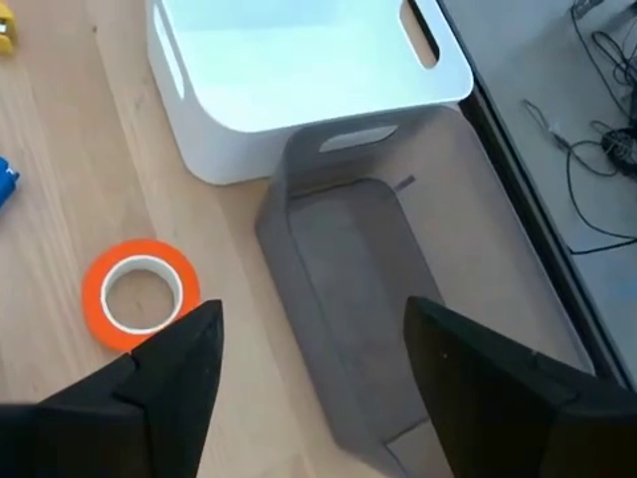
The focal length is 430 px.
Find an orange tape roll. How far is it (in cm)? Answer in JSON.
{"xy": [143, 254], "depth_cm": 23.6}
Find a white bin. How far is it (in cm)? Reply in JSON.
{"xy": [271, 67], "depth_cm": 33.5}
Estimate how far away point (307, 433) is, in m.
0.259
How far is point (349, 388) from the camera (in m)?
0.225
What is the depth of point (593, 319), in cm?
34.6
